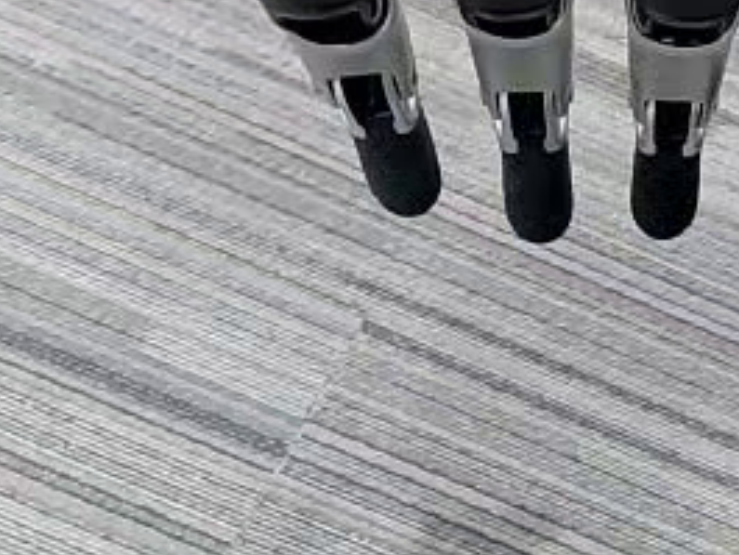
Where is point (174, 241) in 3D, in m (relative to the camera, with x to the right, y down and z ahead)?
(-0.108, -0.018, 0.555)

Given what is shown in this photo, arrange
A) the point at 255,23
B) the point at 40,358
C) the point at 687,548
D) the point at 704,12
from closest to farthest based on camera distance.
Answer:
the point at 704,12 → the point at 687,548 → the point at 40,358 → the point at 255,23

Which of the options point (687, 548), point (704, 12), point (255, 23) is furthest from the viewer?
point (255, 23)

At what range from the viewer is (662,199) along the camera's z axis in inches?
7.39

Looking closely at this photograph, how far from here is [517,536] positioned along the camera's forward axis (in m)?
0.461

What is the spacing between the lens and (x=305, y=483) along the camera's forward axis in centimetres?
48.4

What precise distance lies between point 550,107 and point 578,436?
1.142ft

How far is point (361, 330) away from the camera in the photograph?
52.2 cm

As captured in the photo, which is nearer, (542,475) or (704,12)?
(704,12)

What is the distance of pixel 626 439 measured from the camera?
0.479 metres

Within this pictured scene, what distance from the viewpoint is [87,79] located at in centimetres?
60.6

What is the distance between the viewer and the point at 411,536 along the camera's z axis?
0.466 meters

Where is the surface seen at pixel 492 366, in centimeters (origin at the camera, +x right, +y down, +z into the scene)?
(7.0, 5.1, 50.6)

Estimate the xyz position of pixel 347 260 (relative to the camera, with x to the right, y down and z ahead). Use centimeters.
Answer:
(-1.2, -0.9, 54.3)

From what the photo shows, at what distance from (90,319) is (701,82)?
44.2 cm

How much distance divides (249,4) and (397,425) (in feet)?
0.980

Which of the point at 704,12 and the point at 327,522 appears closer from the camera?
the point at 704,12

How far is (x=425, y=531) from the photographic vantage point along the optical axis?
18.37 inches

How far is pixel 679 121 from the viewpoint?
0.163 meters

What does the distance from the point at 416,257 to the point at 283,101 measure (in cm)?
13.4

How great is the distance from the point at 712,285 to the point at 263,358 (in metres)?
0.273

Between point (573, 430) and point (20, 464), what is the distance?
0.952ft

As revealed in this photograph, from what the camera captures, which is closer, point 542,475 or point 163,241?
point 542,475
